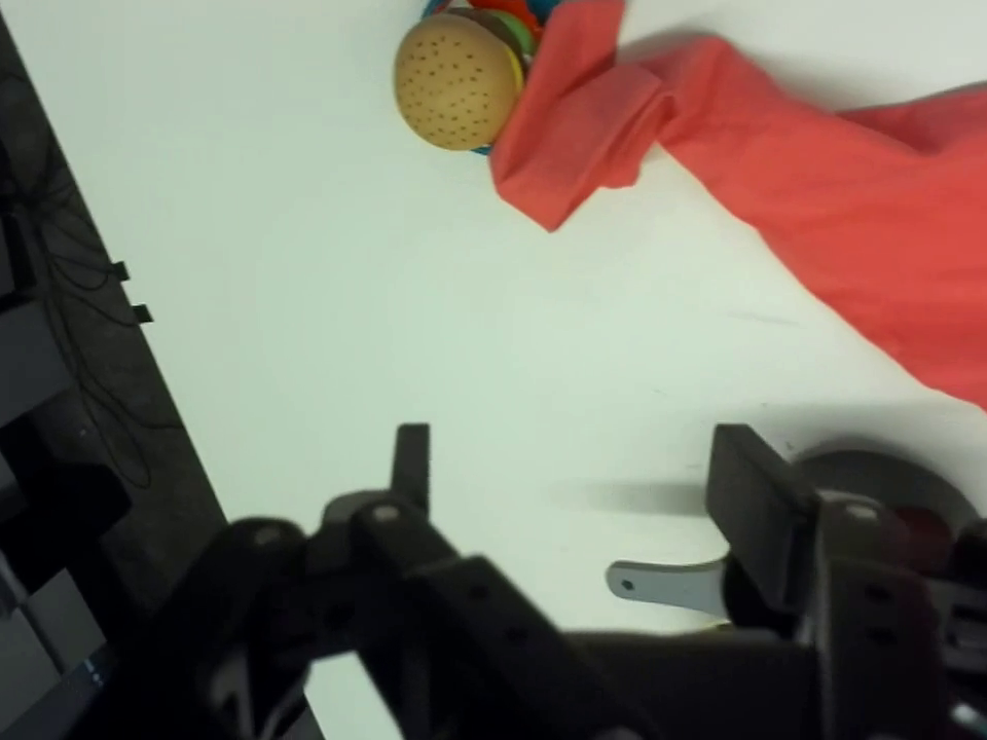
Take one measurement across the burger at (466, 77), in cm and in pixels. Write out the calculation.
True size ≈ 6.6 cm
Edges: (395, 57), (519, 92)
Size in the image = sqrt((519 - 395)^2 + (92 - 57)^2) = 129 px
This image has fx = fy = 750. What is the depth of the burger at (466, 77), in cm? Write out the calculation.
Depth = focal length * true size / size in the image = 750 * 6.6 / 129 = 38.4 cm
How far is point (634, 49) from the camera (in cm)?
38.1
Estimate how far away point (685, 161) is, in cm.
36.7
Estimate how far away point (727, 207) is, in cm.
37.1
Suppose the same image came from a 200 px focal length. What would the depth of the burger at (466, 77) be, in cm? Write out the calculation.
Depth = focal length * true size / size in the image = 200 * 6.6 / 129 = 10.2 cm
